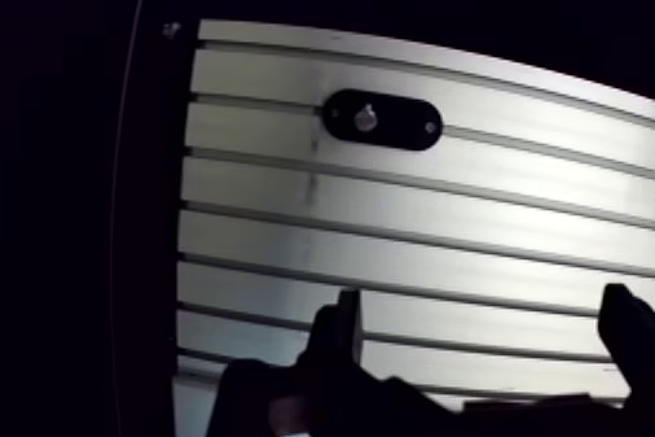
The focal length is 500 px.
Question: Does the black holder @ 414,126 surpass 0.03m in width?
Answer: Yes

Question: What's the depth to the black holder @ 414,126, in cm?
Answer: 42cm

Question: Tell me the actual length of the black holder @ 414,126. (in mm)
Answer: 107mm

